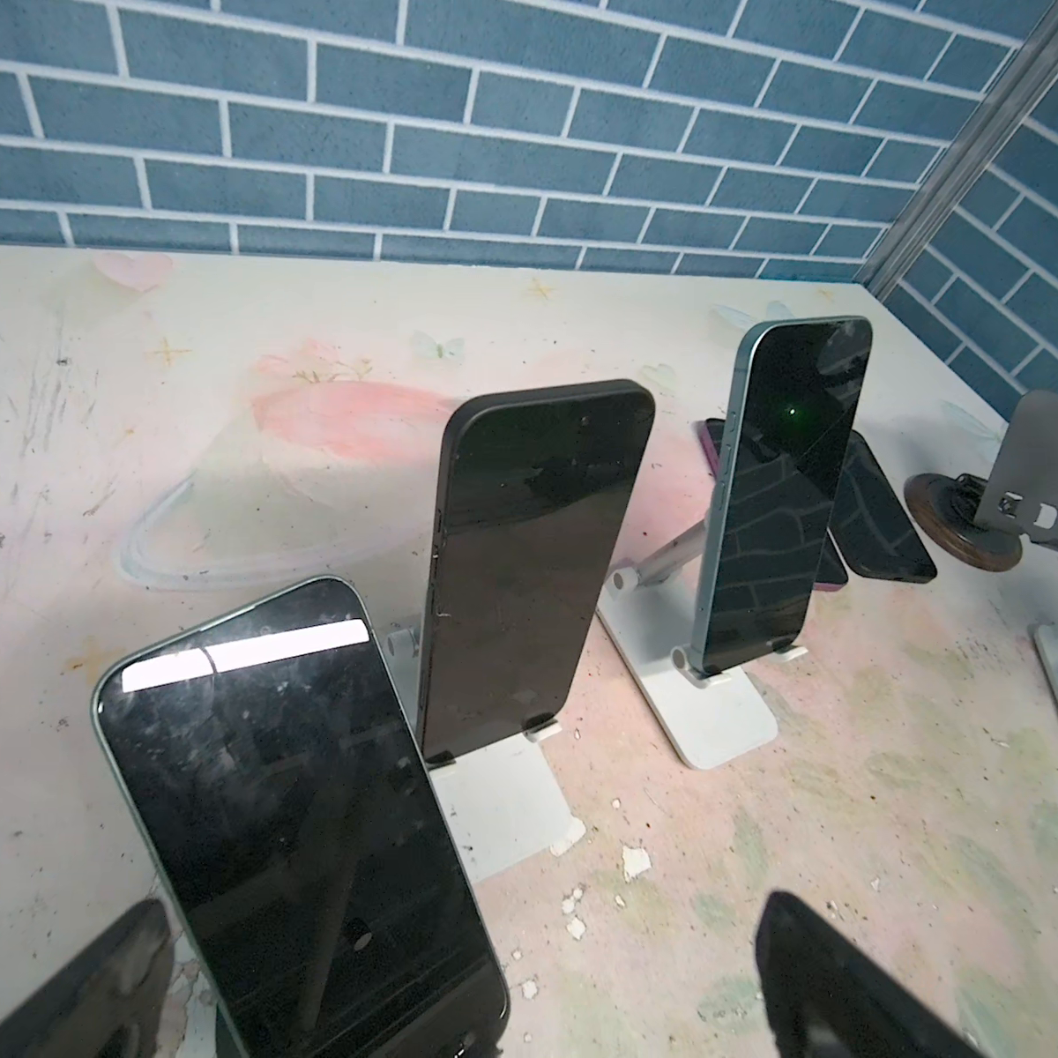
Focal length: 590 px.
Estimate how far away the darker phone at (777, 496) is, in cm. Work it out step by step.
True size: about 14.6 cm
Endpoints: (748, 659), (809, 320)
Apparent size = sqrt((809 - 748)^2 + (659 - 320)^2) = 344 px
Depth = focal length * true size / apparent size = 590 * 14.6 / 344 = 25.0 cm
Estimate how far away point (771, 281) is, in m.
0.672
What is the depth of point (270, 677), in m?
0.154
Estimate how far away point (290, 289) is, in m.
0.469
